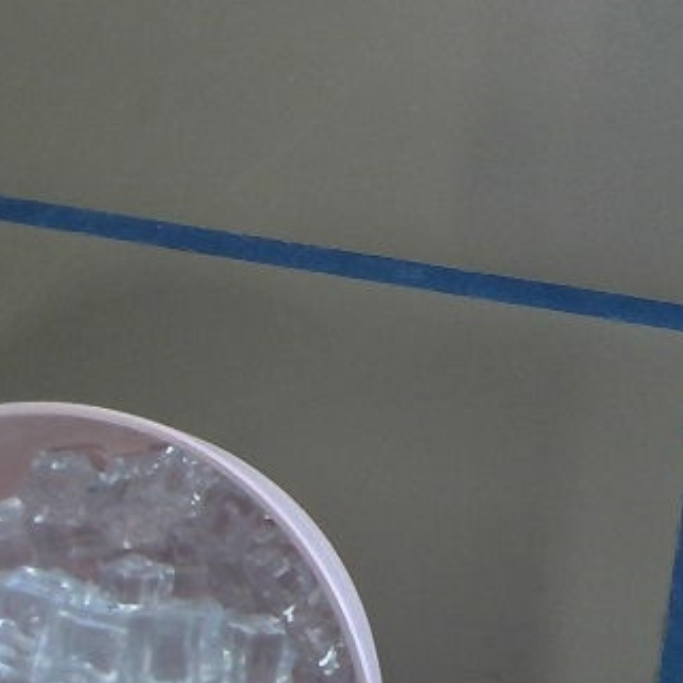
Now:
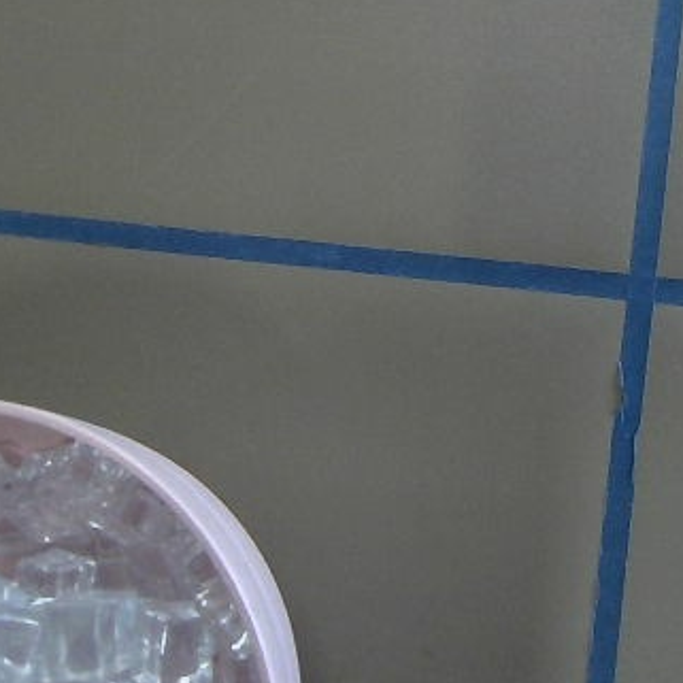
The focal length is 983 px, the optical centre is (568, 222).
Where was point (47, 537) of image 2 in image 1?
[127, 542]
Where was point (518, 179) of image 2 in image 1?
[606, 209]
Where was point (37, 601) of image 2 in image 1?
[120, 607]
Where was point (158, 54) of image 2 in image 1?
[252, 63]
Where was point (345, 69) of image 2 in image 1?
[439, 89]
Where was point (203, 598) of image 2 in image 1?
[290, 613]
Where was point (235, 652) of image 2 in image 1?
[320, 668]
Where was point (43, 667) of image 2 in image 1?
[128, 674]
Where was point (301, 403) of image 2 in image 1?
[379, 419]
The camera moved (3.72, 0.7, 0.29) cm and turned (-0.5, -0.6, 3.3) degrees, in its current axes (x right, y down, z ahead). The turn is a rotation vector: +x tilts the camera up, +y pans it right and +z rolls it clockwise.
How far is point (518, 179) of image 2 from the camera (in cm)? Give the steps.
Match in image 1: (606, 209)
Lens distortion: small
With the camera's turn undone = (606, 209) rotated by (0.5, 0.6, -3.3) degrees = (615, 198)
Shift in x = 615 − 518 = 97 px
Pixels from centre = 615 − 568 = 47 px
Depth = (focal length × move right − pixels from centre × move ahead) / shift = (983 × 3.72 − 47 × 0.29) / 97 = (3656.76 − 13.63) / 97 = 3643.13 / 97 = 37.6 cm
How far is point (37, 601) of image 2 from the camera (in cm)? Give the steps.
Match in image 1: (120, 607)
Lens distortion: small
With the camera's turn undone = (120, 607) rotated by (0.5, 0.6, -3.3) degrees = (156, 620)
Shift in x = 156 − 37 = 119 px
Pixels from centre = 156 − 568 = -412 px
Depth = (focal length × move right − pixels from centre × move ahead) / shift = (983 × 3.72 − (-412) × 0.29) / 119 = (3656.76 − (-119.48)) / 119 = 3776.24 / 119 = 31.7 cm
